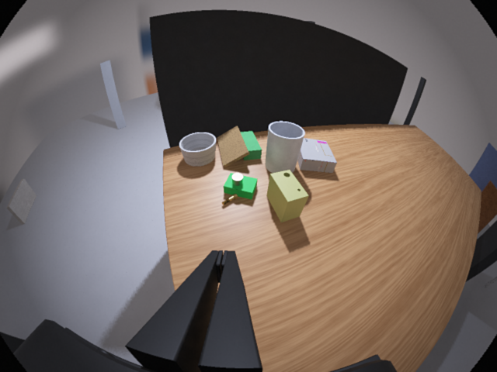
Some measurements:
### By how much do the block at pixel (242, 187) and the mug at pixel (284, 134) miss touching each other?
2.5 inches.

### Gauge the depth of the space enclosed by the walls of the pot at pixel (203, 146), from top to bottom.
1.9 inches.

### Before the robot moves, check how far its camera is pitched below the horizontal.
46°.

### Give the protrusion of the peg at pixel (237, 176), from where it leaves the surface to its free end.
0.7 inches.

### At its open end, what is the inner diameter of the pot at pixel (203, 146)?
3.7 inches.

